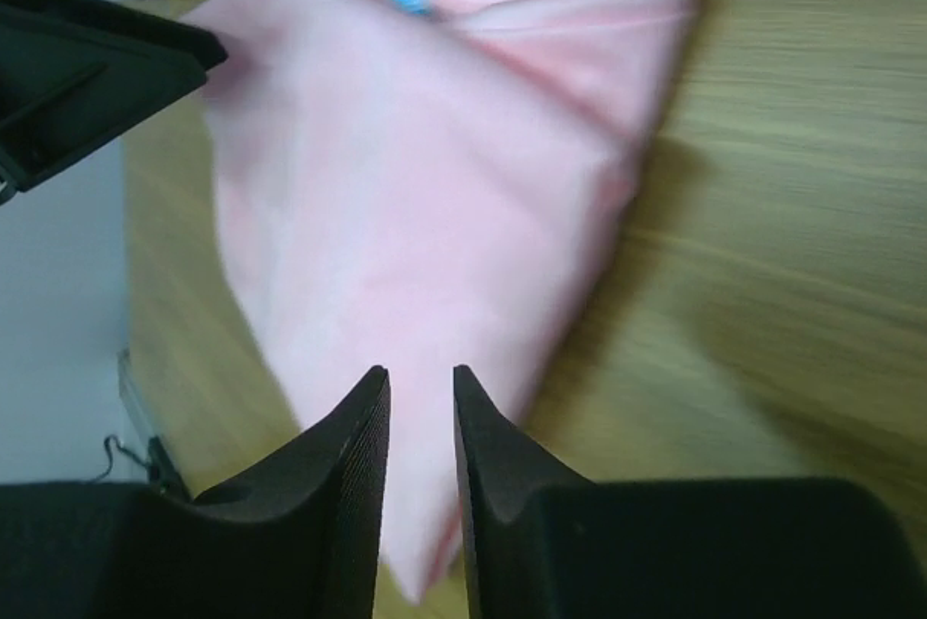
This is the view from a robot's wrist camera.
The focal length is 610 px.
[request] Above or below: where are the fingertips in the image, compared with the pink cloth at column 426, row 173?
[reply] below
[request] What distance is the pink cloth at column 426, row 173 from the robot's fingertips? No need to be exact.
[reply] ~8 cm
